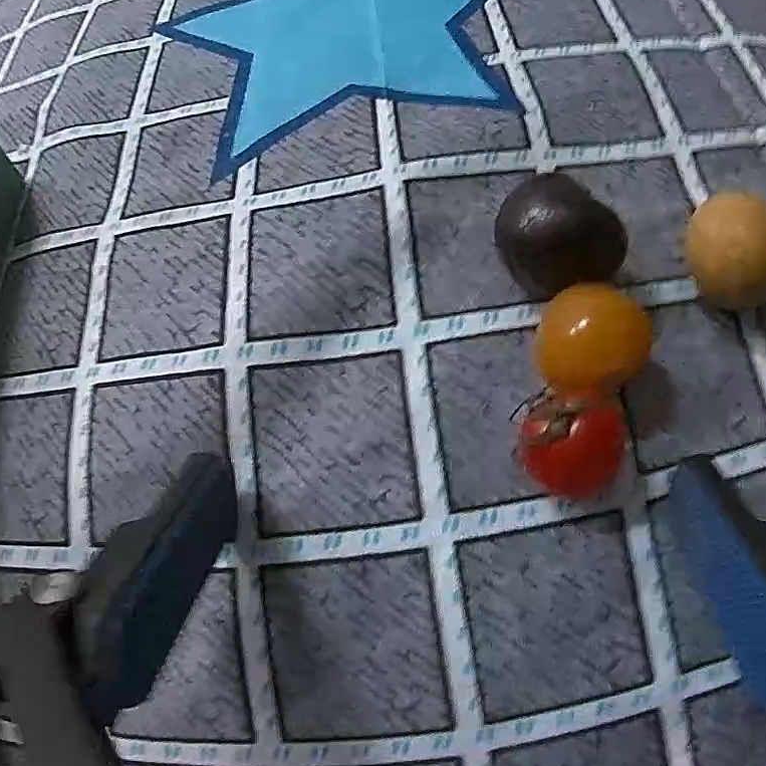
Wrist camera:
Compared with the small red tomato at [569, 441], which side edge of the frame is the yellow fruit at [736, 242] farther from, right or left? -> left
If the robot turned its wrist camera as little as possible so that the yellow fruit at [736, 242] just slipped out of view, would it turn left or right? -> left
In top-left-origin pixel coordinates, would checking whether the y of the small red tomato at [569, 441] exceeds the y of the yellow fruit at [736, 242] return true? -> yes
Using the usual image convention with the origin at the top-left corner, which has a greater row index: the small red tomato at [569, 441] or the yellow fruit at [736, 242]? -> the small red tomato
